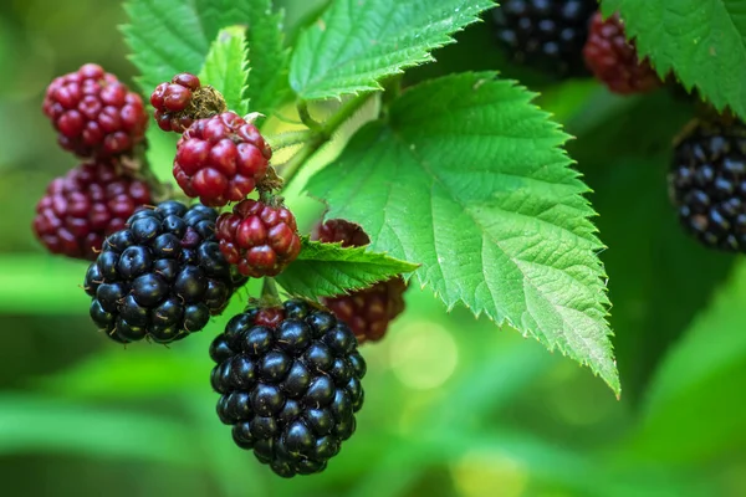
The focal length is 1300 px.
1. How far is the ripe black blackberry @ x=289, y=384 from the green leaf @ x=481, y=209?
Straight line: 0.038 m.
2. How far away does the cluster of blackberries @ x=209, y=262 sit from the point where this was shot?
It's about 0.170 m away.
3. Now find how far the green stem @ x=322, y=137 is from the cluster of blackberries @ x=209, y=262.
Looks like 0.032 m.
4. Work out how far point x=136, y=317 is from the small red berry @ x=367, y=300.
Close to 0.038 m.
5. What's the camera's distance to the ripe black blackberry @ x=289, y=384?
Maybe 0.169 m.
